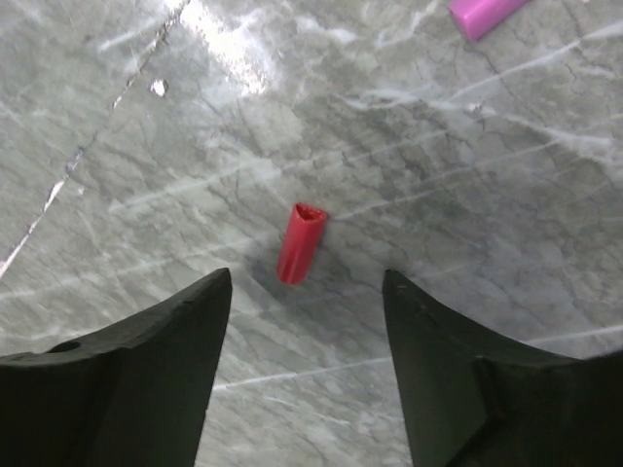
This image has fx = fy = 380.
What's the distance between the gripper's fingertips and the pink cap near column 477, row 17? Answer: Estimated at 101 mm.
The red pen cap near column 308, row 219 — depth? Answer: Approximately 142 mm.
If the jaws kept going straight ahead, would they pass within 40 mm of the red pen cap near column 308, row 219? Answer: yes
